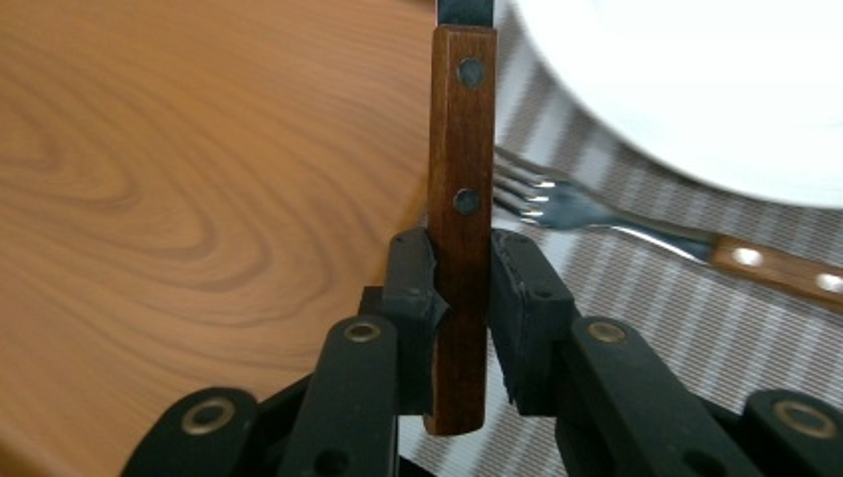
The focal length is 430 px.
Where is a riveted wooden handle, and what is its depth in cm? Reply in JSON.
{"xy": [810, 279], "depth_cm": 15.0}
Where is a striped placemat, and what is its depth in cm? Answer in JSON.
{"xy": [744, 340], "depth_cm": 15.9}
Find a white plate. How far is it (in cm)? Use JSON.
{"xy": [706, 76], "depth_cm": 17.1}
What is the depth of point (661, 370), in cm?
6.0
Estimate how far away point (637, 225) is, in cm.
17.0
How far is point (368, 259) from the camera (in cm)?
17.8
